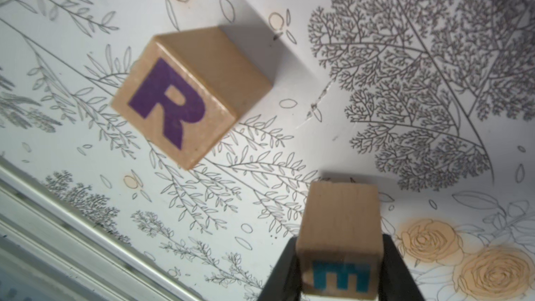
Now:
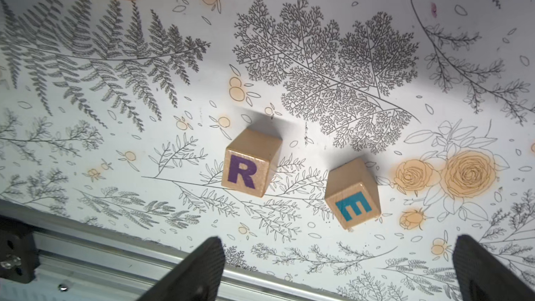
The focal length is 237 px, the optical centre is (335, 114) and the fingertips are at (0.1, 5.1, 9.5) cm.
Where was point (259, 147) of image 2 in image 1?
[227, 78]
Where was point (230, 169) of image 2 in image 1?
[145, 84]
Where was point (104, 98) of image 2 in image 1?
out of view
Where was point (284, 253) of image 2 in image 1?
[184, 243]
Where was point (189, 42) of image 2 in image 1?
out of view
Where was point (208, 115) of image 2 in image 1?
out of view
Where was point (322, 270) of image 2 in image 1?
[230, 286]
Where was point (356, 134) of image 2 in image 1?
[395, 147]
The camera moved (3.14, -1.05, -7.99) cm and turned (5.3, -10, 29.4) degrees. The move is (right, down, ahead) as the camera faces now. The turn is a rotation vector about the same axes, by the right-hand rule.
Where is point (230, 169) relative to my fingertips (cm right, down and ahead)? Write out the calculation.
Same point in image 1: (145, 84)
Lens distortion: small, but non-square pixels can throw off triangulation
Depth ~ 15.3 cm
Right of the camera ~ -6.8 cm
Down from the camera ~ 3.3 cm
Offset = (right, down, depth) - fingertips = (-6.8, 3.3, 15.3) - (0.1, 5.1, 9.5) = (-6.9, -1.8, 5.8) cm
Would closing now pinch that exact spot? no
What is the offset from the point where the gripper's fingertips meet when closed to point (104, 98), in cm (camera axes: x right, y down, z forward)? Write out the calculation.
Same point in image 1: out of view, so can't triangulate
Depth ~ 17.5 cm
Right of the camera ~ -17.2 cm
Down from the camera ~ -1.1 cm
Offset = (right, down, depth) - fingertips = (-17.2, -1.1, 17.5) - (0.1, 5.1, 9.5) = (-17.3, -6.2, 8.0) cm
Would closing now pinch that exact spot? no
